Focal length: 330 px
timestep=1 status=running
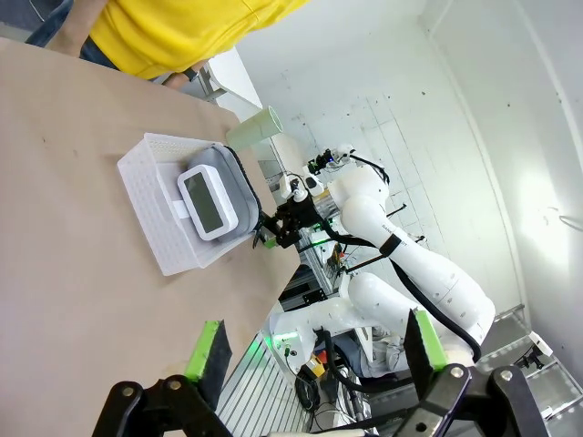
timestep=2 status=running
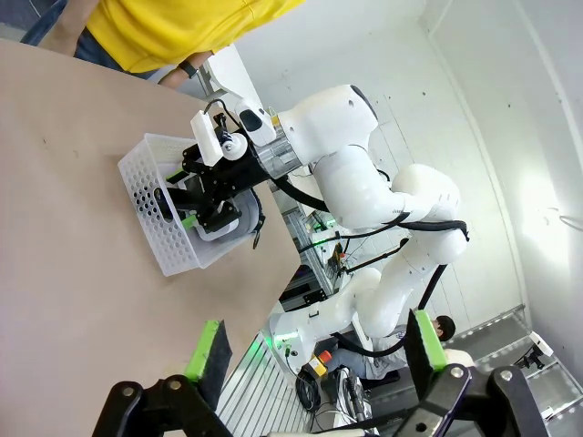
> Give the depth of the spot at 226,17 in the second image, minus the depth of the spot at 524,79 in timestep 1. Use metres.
-1.27
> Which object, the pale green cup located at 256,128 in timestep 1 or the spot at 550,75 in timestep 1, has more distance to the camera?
spot at 550,75 in timestep 1
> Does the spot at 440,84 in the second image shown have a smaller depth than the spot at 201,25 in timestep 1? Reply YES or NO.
NO
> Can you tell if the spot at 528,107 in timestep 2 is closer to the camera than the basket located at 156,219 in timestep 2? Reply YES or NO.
NO
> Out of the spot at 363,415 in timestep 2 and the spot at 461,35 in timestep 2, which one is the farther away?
spot at 461,35 in timestep 2
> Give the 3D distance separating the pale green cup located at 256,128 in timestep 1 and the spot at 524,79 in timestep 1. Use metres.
2.25
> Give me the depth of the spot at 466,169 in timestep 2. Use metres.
3.15
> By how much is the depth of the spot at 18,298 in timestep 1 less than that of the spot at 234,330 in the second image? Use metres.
0.36
